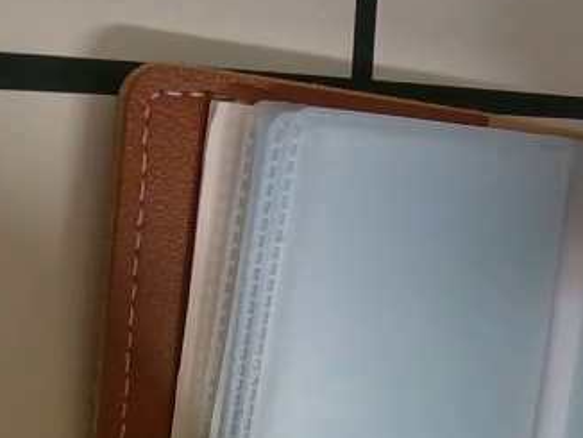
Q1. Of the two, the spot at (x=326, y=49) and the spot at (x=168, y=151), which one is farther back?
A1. spot at (x=326, y=49)

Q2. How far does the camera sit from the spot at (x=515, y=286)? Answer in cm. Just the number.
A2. 12.0

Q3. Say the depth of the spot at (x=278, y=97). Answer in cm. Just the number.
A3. 8.9

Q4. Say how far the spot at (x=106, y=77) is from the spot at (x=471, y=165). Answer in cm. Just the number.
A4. 5.5

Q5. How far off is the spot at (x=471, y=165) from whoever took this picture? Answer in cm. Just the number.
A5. 10.9

